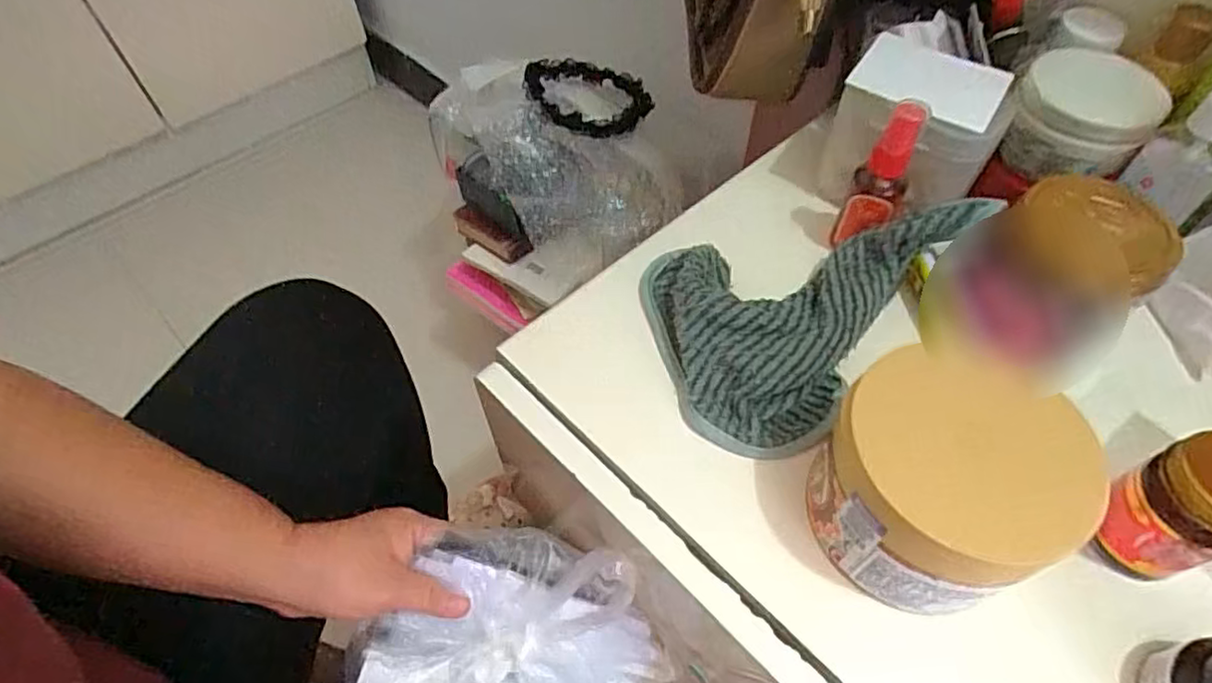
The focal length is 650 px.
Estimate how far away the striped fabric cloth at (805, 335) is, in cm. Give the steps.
Endpoints: (645, 270), (1002, 209)
True size ≈ 20.3 cm
Size in the image = √((1002 - 645)² + (270 - 209)²) = 362 px
Distance from the camera = focal length · true size / size in the image = 650 · 20.3 / 362 = 36.5 cm
